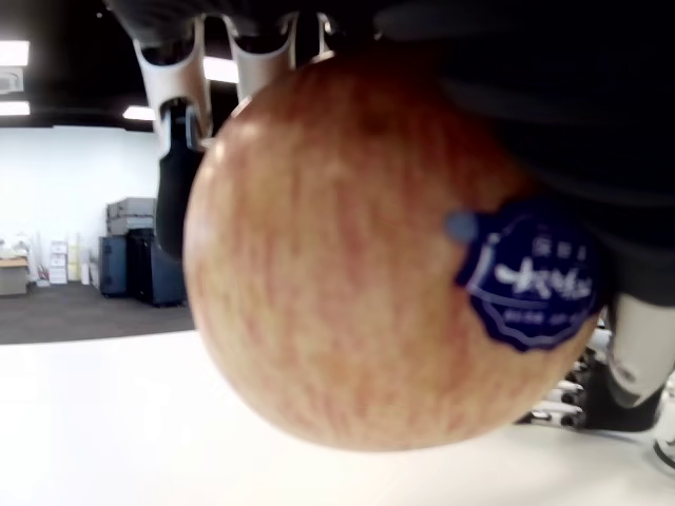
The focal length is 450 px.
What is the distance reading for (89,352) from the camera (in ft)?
1.57

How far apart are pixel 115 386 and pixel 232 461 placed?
0.19 m

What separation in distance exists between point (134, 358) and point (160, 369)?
5.1 centimetres

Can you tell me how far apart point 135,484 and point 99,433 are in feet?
0.27

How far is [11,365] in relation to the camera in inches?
15.20

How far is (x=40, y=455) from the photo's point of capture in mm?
226

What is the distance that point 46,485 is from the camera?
0.634ft

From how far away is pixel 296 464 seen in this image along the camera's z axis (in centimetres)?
27.3

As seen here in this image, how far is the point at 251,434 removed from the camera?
31.5cm

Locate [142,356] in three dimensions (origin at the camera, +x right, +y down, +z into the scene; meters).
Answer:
(-0.234, 0.124, 0.488)

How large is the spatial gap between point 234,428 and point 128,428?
0.293 feet

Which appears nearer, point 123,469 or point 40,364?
point 123,469

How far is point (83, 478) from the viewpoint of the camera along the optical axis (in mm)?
215

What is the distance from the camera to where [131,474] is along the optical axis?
234 millimetres

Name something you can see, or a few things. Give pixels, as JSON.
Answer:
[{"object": "dark blue round sticker", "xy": [527, 276]}]

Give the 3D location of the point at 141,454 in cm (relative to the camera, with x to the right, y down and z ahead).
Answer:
(-13.8, 14.2, 26.3)
